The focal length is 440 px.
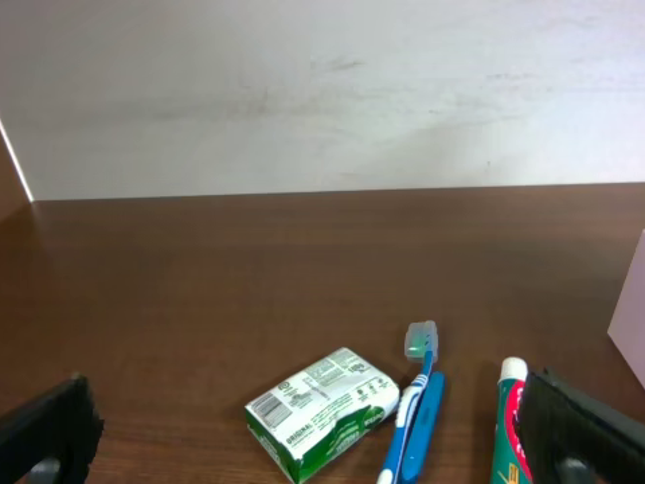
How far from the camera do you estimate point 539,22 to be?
0.506 m

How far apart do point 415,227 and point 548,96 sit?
23.8 centimetres

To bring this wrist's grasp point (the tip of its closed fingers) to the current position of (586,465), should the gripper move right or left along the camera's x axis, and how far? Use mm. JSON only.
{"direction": "right", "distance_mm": 48}

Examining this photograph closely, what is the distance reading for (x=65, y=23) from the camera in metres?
0.563

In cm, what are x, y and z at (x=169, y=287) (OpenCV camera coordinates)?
(-15.9, 4.7, 44.9)

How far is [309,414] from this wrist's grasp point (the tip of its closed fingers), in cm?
17.4

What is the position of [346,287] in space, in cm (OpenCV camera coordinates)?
(2.2, 4.4, 42.6)

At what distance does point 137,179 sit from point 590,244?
1.997 ft

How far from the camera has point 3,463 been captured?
2.59 inches

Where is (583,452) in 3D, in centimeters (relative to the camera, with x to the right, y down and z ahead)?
(4.4, 3.6, 7.4)

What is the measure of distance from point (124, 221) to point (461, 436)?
1.694 ft

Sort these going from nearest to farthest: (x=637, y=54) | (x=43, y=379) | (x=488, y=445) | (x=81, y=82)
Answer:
(x=488, y=445), (x=43, y=379), (x=637, y=54), (x=81, y=82)

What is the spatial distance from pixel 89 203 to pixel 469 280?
0.574 meters

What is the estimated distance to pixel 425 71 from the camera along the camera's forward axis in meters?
0.546

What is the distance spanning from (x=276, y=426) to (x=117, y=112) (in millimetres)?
537

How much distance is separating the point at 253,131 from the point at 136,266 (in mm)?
245

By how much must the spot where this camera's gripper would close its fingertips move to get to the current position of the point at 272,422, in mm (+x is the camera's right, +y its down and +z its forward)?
(-26, 71, 158)

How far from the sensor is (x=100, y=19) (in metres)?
0.557

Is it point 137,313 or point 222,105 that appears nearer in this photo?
point 137,313

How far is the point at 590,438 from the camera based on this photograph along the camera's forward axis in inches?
2.86

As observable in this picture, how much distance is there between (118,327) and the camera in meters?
0.396

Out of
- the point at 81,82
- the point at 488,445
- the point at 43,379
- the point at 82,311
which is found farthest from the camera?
the point at 81,82

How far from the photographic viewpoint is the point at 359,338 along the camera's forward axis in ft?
1.183

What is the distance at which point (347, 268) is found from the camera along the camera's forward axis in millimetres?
455

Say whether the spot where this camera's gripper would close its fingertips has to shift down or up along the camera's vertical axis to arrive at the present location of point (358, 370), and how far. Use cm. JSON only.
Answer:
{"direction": "down", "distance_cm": 5.1}

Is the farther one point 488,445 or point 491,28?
point 491,28

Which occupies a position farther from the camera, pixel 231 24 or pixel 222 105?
pixel 222 105
